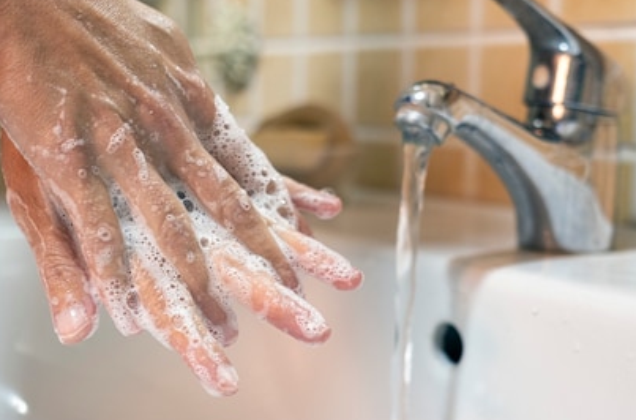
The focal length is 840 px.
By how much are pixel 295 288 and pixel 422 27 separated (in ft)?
1.17

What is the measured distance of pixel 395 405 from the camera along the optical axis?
436 millimetres

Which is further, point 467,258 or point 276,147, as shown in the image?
point 276,147

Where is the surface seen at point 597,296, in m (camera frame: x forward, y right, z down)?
(0.40, 0.13, 0.04)

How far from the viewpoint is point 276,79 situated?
2.61ft

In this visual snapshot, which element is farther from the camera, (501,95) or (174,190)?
(501,95)

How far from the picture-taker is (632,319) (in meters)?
0.38

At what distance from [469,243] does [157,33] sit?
24 centimetres

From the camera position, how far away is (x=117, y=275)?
34cm

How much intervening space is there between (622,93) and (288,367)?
26cm

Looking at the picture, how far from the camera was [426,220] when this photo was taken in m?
0.60

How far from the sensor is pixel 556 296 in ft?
1.36

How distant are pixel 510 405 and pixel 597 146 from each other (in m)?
0.16

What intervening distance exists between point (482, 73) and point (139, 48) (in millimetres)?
335

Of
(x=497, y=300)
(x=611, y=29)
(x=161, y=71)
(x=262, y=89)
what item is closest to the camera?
(x=161, y=71)

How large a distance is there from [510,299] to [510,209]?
0.66 feet

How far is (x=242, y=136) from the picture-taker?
0.40 meters

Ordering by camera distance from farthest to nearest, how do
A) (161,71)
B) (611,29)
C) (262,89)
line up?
(262,89) > (611,29) > (161,71)

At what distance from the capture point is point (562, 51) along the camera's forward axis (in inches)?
18.3

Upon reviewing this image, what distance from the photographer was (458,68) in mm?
641

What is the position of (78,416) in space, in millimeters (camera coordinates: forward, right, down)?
(517, -146, 125)

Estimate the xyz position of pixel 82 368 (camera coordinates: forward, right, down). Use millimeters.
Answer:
(531, -147, 99)
